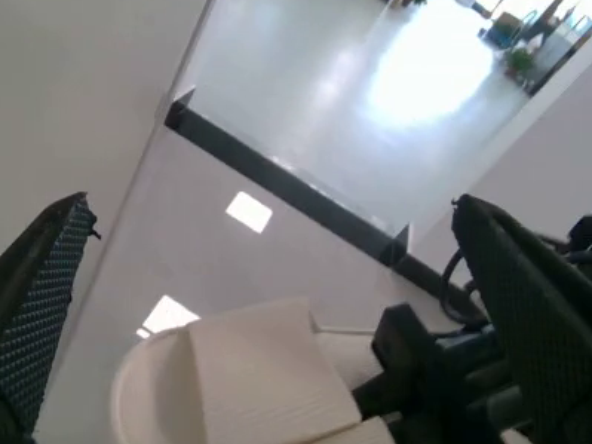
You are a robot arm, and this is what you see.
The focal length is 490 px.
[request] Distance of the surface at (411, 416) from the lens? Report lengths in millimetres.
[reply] Approximately 263 mm
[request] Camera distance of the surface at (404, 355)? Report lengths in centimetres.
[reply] Approximately 27.8 cm
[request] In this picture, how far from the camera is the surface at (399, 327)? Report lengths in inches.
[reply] Approximately 11.3 in
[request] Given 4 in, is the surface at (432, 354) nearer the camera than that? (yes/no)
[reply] No
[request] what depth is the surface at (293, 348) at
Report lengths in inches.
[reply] Approximately 10.1 in
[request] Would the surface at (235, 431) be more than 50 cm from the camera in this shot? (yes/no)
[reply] No
